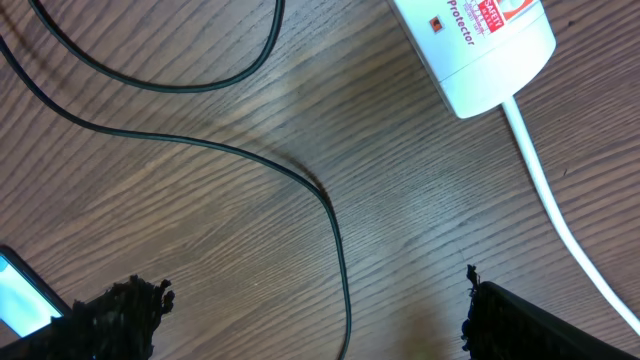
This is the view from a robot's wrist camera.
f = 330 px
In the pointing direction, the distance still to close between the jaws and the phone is 0.169 metres.
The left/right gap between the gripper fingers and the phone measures 0.288 metres left.
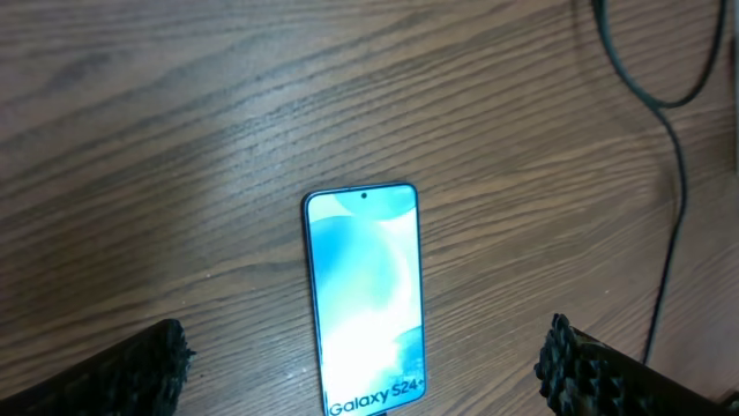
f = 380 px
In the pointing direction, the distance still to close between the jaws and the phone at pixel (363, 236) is 0.133 metres.
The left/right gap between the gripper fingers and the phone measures 0.004 metres left.
